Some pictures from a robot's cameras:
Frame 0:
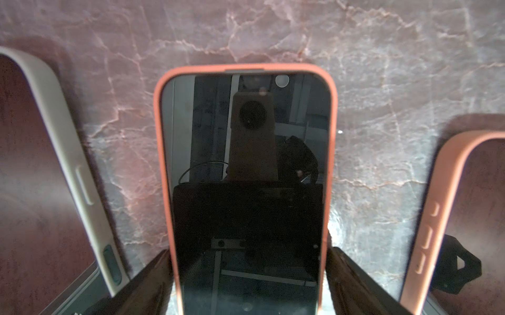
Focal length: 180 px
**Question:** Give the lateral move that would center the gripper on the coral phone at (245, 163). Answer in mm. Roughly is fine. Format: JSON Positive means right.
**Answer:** {"right_mm": -2}

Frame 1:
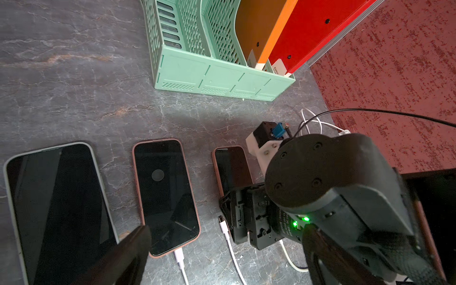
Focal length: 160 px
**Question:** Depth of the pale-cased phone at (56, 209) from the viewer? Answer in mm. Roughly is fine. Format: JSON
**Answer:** {"result_mm": 174}

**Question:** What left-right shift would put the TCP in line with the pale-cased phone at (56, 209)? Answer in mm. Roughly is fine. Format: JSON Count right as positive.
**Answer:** {"right_mm": -185}

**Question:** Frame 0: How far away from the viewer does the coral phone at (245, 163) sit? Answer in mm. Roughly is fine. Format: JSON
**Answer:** {"result_mm": 77}

